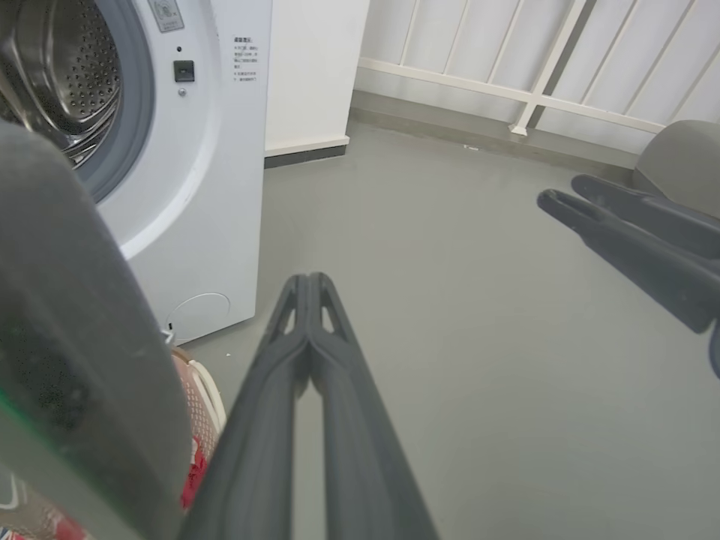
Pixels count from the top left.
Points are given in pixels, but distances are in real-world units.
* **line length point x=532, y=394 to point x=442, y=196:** 73.1 centimeters.
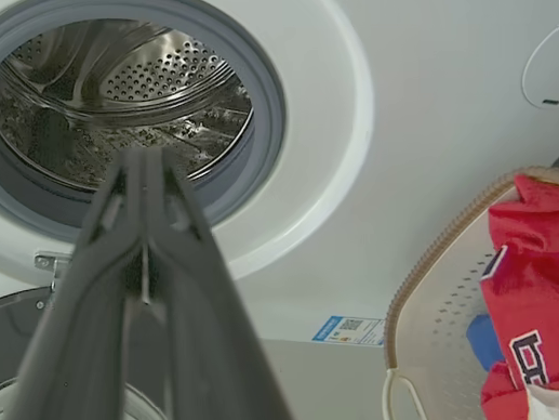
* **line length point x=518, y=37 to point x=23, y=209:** 51.0 centimeters.
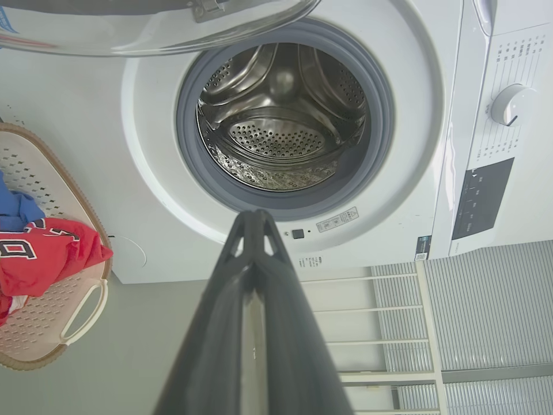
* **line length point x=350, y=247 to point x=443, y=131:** 25.7 centimeters.
